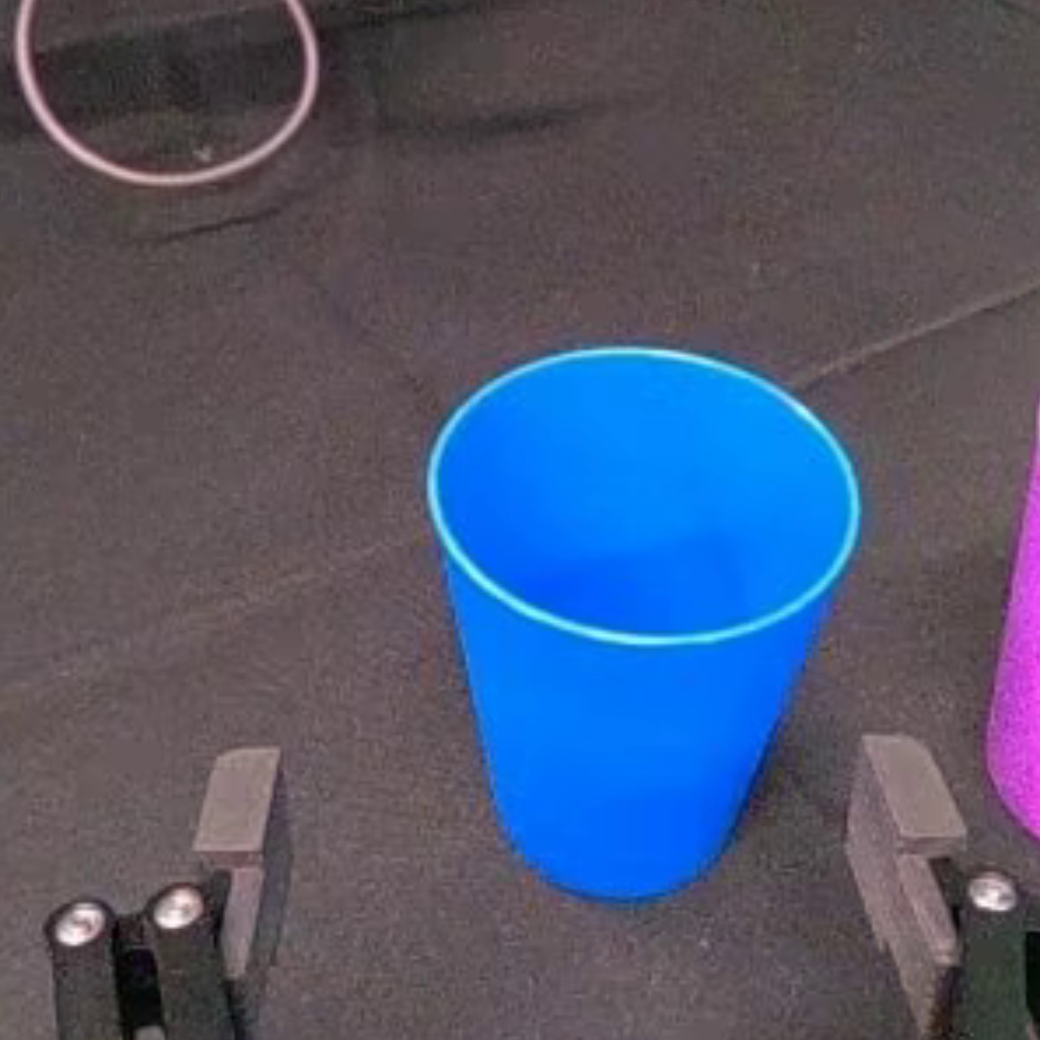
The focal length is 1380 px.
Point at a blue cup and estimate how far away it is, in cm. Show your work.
Location: (646, 512)
Edge pixels: (612, 351), (720, 847)
Size in pixels = √((720 - 612)² + (847 - 351)²) = 508 px
Physical size ≈ 8.7 cm
Distance = focal length × physical size / size in pixels = 1380 × 8.7 / 508 = 23.6 cm
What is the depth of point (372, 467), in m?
0.328
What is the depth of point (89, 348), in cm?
36.3
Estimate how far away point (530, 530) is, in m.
0.240
